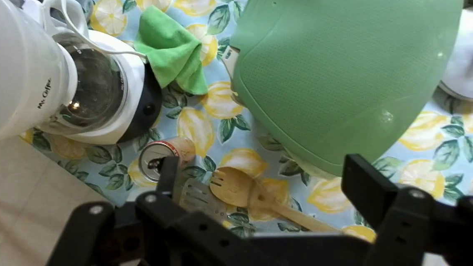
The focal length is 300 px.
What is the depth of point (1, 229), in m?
1.391
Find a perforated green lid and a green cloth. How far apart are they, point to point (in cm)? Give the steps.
Perforated green lid: at (344, 35), depth ≈ 29.7 cm
Green cloth: at (171, 47), depth ≈ 50.7 cm
Difference across the image ≈ 19.9 cm
Depth difference = 50.7 - 29.7 = 21.0 cm
Total distance = √(difference across the image² + depth difference²) = √(19.9² + 21.0²) = 28.9 cm
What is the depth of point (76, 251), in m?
0.083
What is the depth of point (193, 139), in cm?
54.6
